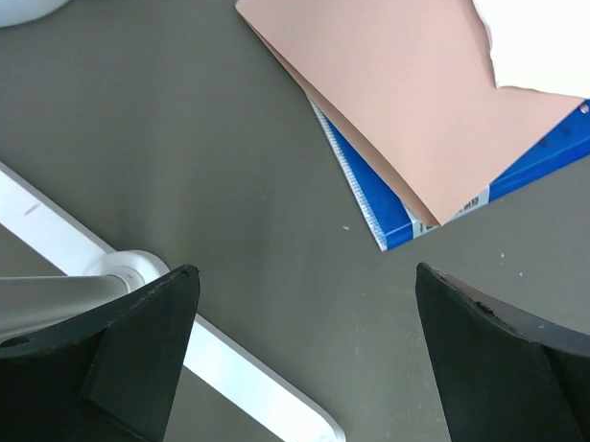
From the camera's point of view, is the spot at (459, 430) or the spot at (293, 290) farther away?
the spot at (293, 290)

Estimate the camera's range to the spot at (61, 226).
about 268 millimeters

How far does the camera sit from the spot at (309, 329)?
about 285 millimeters

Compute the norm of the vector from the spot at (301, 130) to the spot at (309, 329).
about 157 millimeters

